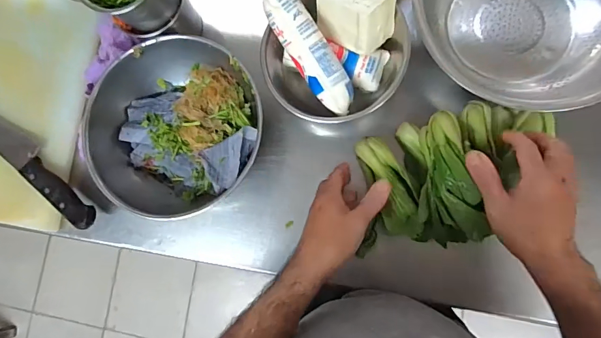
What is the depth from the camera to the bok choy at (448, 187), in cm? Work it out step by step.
Edge pixels: (358, 255), (553, 116)
Actual span across the view ≈ 26.7 cm
Span in pixels = √((553 - 358)² + (255 - 116)²) = 239 px
Focal length ≈ 380 px
Depth = focal length · actual span / span in pixels = 380 · 26.7 / 239 = 42.5 cm
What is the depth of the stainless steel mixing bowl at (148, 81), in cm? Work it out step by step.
Edge pixels: (80, 127), (262, 127)
Actual span across the view ≈ 23.2 cm
Span in pixels = 262 - 80 = 182 px
Depth = focal length · actual span / span in pixels = 380 · 23.2 / 182 = 48.4 cm
